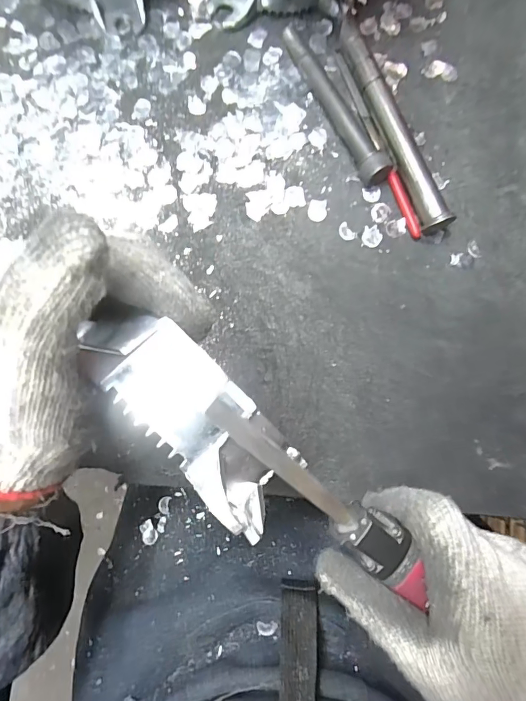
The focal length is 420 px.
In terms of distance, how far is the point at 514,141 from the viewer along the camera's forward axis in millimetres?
353

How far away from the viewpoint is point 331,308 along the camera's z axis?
325 mm

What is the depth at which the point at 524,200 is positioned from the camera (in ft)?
1.136

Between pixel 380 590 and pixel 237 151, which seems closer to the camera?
pixel 380 590

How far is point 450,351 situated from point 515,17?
1.011ft

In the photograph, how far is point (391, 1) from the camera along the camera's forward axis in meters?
0.374

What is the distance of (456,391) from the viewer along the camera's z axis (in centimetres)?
32.0

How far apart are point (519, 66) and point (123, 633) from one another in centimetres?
56.5

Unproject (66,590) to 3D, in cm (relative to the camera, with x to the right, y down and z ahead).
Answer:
(-12.2, 14.9, 26.0)

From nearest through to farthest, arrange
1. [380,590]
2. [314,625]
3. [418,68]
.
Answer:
[380,590]
[314,625]
[418,68]

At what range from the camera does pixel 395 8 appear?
373mm

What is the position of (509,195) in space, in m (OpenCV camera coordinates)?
(0.200, -0.126, 0.347)

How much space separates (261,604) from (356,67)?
1.378 ft

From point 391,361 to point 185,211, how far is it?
0.196 meters

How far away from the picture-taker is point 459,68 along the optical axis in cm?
36.6

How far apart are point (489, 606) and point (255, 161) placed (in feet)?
1.064

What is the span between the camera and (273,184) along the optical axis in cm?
33.8

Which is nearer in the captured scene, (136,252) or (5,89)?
(136,252)

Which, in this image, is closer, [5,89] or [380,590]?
[380,590]

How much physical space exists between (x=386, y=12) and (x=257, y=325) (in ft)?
0.988

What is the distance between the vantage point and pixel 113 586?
1.173 feet

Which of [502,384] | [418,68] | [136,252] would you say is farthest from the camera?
[418,68]

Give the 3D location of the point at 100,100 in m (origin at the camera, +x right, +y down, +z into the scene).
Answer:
(-0.132, -0.203, 0.346)
